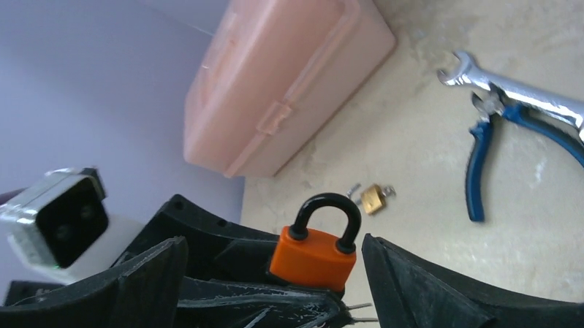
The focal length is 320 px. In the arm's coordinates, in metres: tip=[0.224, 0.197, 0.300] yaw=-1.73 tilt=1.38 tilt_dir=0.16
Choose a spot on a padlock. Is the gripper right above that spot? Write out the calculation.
Padlock: at (313, 258)
Where the gripper would land: (549, 269)
Offset right in the image ≈ -0.004 m
Offset up in the image ≈ -0.009 m (as if seen from straight overhead; perspective puts the point's pixel above the landing spot)
Image right, in the arm's axes = (cos(yaw), sin(yaw)) = (cos(-1.73), sin(-1.73)) = (-0.159, -0.987)
Image up, in the arm's axes = (-sin(yaw), cos(yaw)) = (0.987, -0.159)
Move = offset right × image right + offset up × image up = -0.004 × (-0.159, -0.987) + (-0.009) × (0.987, -0.159) = (-0.008, 0.005) m
Target = tip + move = (0.224, 0.197) + (-0.008, 0.005) = (0.216, 0.202) m
Length of the move = √((-0.008)² + 0.005²) = 0.009 m
Lined up (within 0.02 m)? 0.009 < 0.02, so yes
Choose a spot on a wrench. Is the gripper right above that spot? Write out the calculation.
Wrench: at (561, 107)
Where the gripper would land: (549, 269)
Offset right in the image ≈ 0.052 m
Offset up in the image ≈ 0.141 m
Image right, in the arm's axes = (cos(yaw), sin(yaw)) = (cos(-1.73), sin(-1.73)) = (-0.159, -0.987)
Image up, in the arm's axes = (-sin(yaw), cos(yaw)) = (0.987, -0.159)
Move = offset right × image right + offset up × image up = 0.052 × (-0.159, -0.987) + 0.141 × (0.987, -0.159) = (0.131, -0.074) m
Target = tip + move = (0.224, 0.197) + (0.131, -0.074) = (0.355, 0.123) m
Length of the move = √(0.131² + (-0.074)²) = 0.150 m
Lined up (within 0.02 m)? 0.150 ≥ 0.02, so no
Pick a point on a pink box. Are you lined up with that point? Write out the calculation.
Pink box: at (296, 51)
Where the gripper would land: (549, 269)
Offset right in the image ≈ -0.166 m
Offset up in the image ≈ 0.315 m
Image right, in the arm's axes = (cos(yaw), sin(yaw)) = (cos(-1.73), sin(-1.73)) = (-0.159, -0.987)
Image up, in the arm's axes = (-sin(yaw), cos(yaw)) = (0.987, -0.159)
Move = offset right × image right + offset up × image up = -0.166 × (-0.159, -0.987) + 0.315 × (0.987, -0.159) = (0.337, 0.114) m
Target = tip + move = (0.224, 0.197) + (0.337, 0.114) = (0.561, 0.311) m
Length of the move = √(0.337² + 0.114²) = 0.356 m
Lined up (within 0.02 m)? 0.356 ≥ 0.02, so no
